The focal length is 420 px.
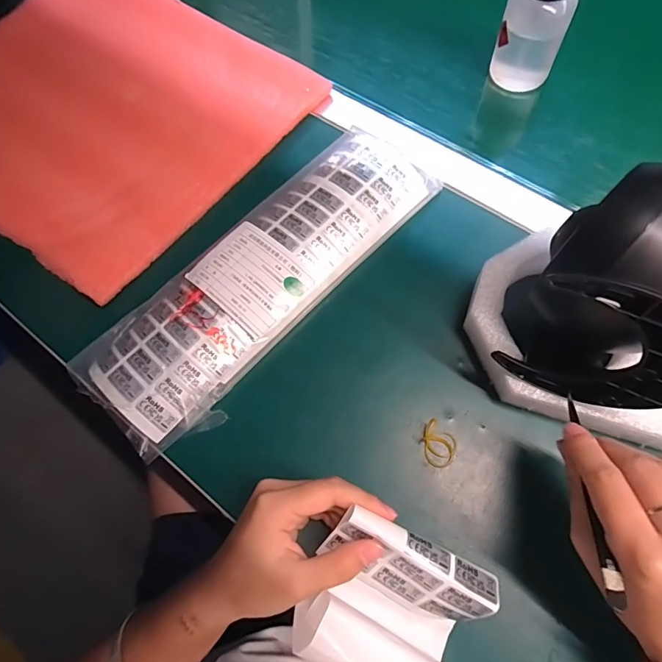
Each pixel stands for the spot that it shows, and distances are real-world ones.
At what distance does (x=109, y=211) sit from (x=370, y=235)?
25.7 cm

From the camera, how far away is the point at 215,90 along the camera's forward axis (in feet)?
1.600

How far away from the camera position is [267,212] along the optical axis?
1.282 feet

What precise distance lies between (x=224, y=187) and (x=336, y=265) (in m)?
0.147

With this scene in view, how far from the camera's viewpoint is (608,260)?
231 millimetres

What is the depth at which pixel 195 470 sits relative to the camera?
0.329 metres

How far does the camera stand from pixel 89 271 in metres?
0.391

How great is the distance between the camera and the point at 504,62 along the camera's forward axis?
1.464 ft

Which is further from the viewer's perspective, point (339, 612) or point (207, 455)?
point (207, 455)

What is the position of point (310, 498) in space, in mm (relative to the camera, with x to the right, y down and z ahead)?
(-12, 102, 253)

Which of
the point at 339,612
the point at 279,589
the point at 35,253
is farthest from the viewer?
the point at 35,253

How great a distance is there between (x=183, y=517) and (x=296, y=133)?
45.7 cm

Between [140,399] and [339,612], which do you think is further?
[140,399]

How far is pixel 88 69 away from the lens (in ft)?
1.610

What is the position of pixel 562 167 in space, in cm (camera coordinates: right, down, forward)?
(22.6, -15.9, 40.8)

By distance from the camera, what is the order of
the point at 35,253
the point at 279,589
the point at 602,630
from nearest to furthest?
the point at 279,589, the point at 602,630, the point at 35,253

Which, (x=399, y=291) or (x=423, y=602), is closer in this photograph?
(x=423, y=602)

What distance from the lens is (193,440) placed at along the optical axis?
0.335 metres

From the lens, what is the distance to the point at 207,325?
34.5cm

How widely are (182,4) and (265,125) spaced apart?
0.669 ft

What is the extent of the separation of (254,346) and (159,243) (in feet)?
0.474

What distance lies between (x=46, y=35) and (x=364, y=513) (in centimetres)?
61.3

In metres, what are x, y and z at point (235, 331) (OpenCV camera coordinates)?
(-0.078, 0.001, 0.346)
